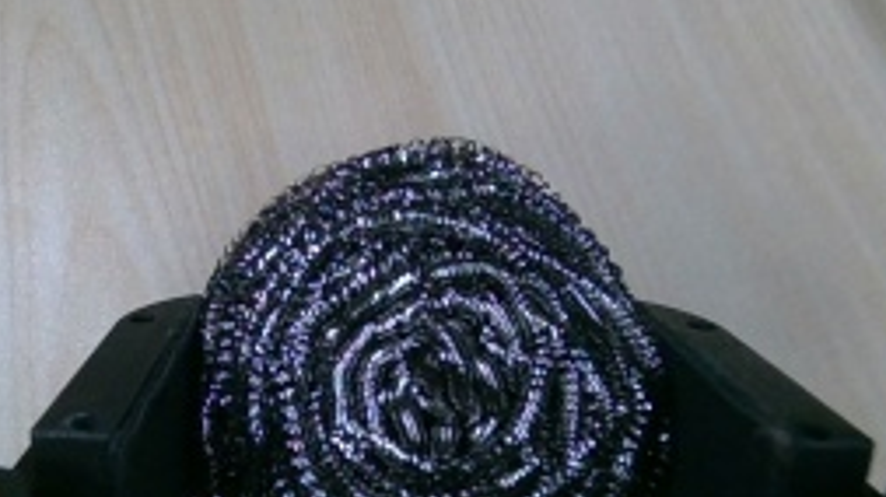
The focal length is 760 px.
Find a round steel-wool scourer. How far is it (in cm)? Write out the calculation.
Pixel: (435, 439)
Opposite edges: (204, 400), (649, 400)
Span in pixels = 649 - 204 = 445 px
Physical span ~ 4.4 cm
Distance = focal length * physical span / span in pixels = 760 * 4.4 / 445 = 7.5 cm
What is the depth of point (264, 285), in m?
0.076
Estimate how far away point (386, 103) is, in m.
0.142
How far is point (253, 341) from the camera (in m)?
0.075
